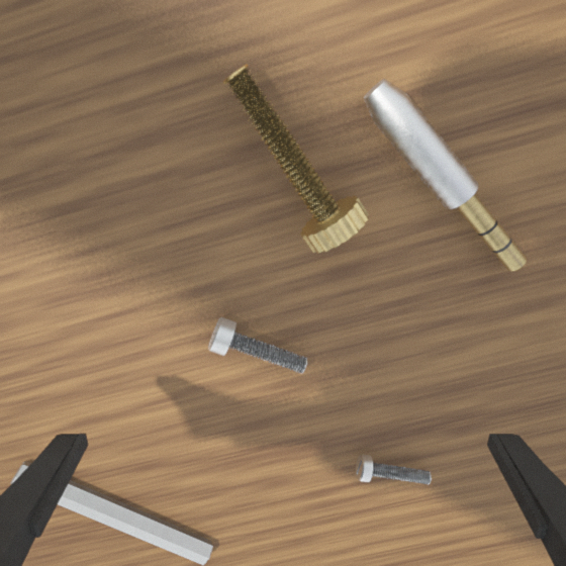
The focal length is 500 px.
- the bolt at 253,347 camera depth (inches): 6
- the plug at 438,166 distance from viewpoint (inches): 5
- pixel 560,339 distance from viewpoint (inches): 7
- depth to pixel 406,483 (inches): 8
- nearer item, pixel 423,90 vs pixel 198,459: pixel 423,90
